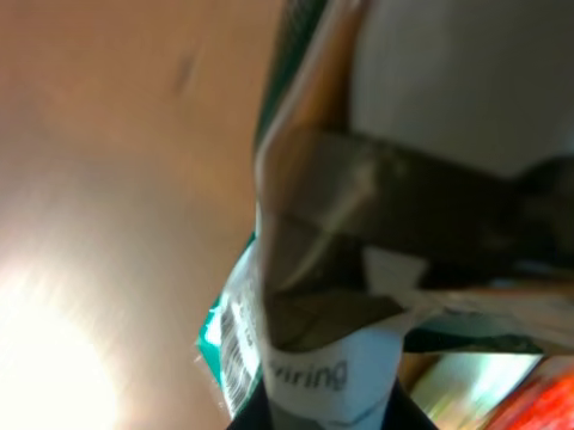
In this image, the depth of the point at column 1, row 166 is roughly twenty-nine centimetres.
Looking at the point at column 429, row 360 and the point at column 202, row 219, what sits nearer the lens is the point at column 202, row 219.
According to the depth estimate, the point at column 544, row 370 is thirty-eight centimetres from the camera.
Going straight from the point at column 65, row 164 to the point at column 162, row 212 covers eight centimetres.
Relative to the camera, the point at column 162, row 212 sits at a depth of thirty-one centimetres.
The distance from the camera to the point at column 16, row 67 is twenty-nine centimetres.
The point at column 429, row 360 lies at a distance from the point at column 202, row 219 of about twenty-six centimetres.
